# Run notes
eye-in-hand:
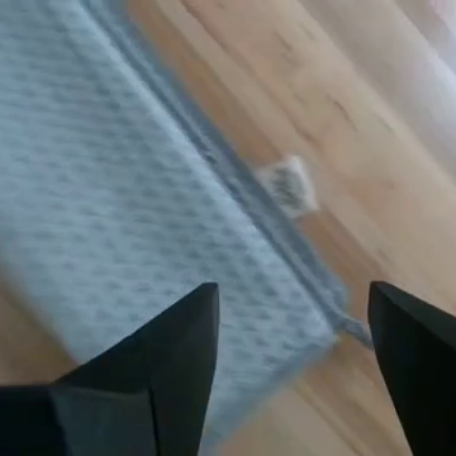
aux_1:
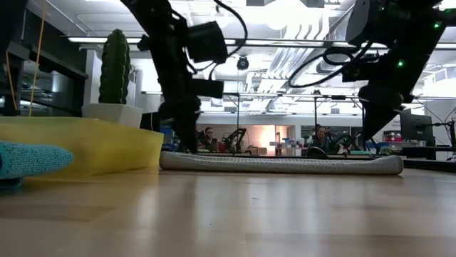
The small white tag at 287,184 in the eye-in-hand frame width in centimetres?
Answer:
2.0 cm.
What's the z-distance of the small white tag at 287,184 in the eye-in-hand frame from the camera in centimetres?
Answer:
18.2 cm.
